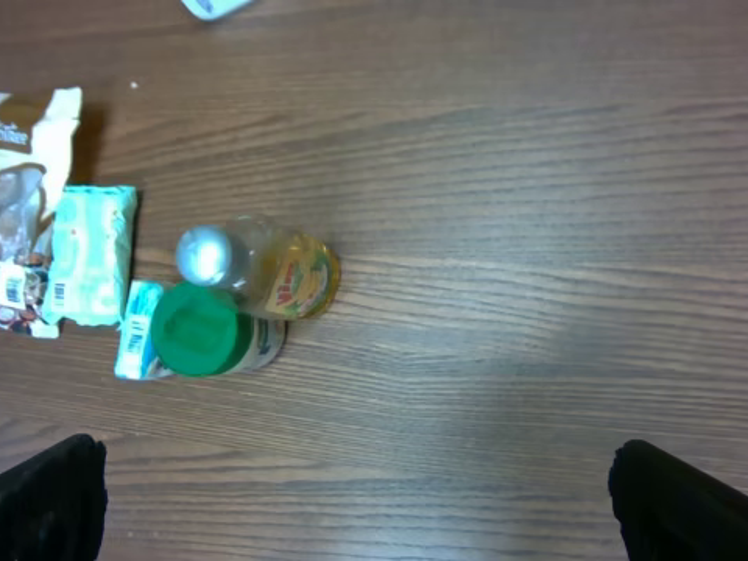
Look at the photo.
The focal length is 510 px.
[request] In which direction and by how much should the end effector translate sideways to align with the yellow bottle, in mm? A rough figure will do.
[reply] Left 64 mm
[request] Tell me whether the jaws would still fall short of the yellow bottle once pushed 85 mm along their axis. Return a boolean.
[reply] True
